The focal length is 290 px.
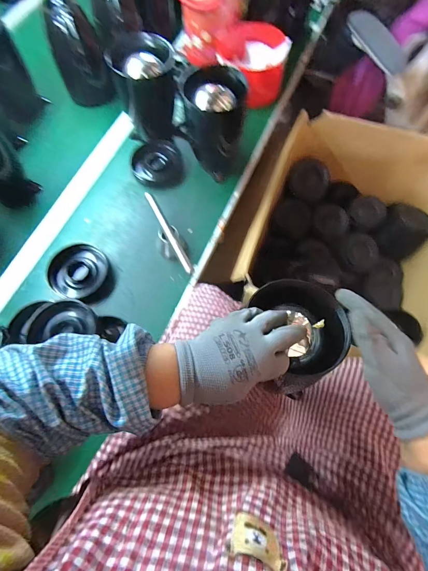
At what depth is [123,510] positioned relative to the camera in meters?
0.24

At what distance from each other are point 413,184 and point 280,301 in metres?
0.78

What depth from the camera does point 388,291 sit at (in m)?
0.87

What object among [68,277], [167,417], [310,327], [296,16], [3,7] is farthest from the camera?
[3,7]

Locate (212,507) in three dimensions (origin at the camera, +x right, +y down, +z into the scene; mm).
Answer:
(-1, 202, 263)

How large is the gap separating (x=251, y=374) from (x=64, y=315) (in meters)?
0.40

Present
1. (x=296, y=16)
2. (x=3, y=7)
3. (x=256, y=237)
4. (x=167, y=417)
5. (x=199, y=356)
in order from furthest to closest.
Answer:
(x=3, y=7)
(x=296, y=16)
(x=256, y=237)
(x=167, y=417)
(x=199, y=356)

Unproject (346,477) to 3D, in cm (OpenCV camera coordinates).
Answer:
(18.9, 27.4, 41.2)

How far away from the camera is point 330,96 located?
1140mm

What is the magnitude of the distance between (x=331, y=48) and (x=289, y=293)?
45.02 inches

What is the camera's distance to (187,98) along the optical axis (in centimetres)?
57.3

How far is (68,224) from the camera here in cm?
65.2

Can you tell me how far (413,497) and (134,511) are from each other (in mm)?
268

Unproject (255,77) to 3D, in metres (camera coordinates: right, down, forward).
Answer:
(0.102, -0.513, 0.713)

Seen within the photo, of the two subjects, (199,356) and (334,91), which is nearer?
(199,356)

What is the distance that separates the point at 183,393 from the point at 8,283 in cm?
52.4

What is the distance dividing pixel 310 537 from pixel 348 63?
136.1 cm

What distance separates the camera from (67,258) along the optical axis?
23.89 inches

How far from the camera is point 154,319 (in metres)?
0.57

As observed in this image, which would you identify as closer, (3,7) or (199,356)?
(199,356)

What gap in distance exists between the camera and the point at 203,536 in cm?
22.9

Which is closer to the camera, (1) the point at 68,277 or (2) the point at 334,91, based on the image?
(1) the point at 68,277

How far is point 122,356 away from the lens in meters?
0.27
